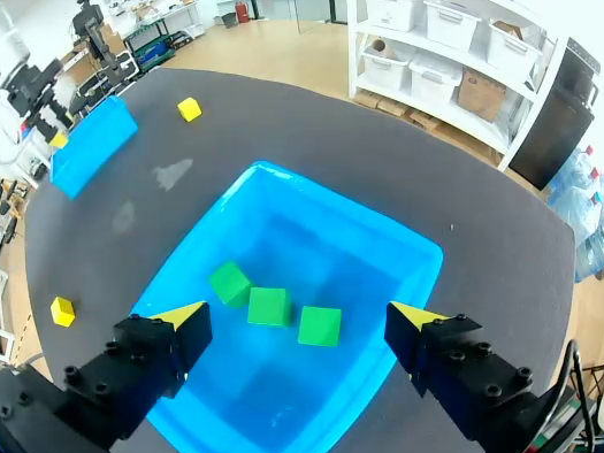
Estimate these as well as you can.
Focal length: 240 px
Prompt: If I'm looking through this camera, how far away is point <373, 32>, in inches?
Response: Roughly 38.0in

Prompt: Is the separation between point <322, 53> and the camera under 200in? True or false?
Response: True

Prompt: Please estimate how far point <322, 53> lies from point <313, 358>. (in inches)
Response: Roughly 95.9in

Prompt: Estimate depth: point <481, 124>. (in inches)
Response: Roughly 40.6in

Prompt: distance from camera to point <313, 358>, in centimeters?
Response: Roughly 18.5cm

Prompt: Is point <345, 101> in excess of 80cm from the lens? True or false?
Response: False

